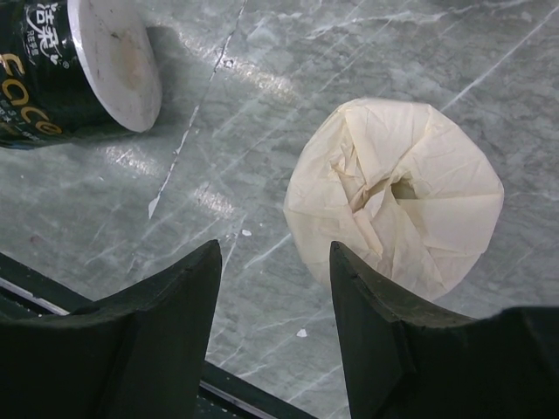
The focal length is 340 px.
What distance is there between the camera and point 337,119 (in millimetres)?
175

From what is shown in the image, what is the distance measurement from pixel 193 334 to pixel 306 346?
23.3 cm

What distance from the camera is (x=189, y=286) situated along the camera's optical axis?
0.102m

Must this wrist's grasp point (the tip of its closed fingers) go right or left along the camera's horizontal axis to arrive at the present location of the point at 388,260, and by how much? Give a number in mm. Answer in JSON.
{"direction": "right", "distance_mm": 57}

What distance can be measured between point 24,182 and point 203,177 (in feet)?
0.560

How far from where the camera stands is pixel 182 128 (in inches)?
11.50

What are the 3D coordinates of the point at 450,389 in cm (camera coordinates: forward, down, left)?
(4.7, 2.5, -2.2)

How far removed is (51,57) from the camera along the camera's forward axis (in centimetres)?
19.3

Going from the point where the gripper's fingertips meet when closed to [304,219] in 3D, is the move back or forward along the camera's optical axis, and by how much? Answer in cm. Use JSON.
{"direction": "forward", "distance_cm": 2.8}

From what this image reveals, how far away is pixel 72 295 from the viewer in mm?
331

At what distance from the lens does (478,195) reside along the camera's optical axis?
17.4 cm

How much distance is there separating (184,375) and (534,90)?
31.1 cm

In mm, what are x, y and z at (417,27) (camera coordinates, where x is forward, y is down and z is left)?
(263, -139, -101)

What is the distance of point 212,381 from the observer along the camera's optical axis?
335mm

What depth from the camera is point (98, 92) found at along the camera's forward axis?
203mm

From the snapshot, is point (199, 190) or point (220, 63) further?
point (199, 190)

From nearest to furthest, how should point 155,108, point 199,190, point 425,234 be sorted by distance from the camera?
1. point 425,234
2. point 155,108
3. point 199,190

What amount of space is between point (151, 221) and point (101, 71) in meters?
0.141

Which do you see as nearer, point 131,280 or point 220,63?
point 220,63

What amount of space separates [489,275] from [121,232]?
0.328 metres

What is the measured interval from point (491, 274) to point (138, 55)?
0.333 metres

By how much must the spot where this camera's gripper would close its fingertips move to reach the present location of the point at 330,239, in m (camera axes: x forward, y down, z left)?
(0.021, -0.003, -0.027)

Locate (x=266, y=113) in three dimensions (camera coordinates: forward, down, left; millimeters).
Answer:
(284, -77, 16)

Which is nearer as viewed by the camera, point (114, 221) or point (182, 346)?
point (182, 346)

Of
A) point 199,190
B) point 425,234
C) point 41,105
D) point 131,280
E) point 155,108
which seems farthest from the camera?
point 131,280

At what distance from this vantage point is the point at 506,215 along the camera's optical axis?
0.282m

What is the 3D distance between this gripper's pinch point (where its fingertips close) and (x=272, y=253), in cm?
15.7
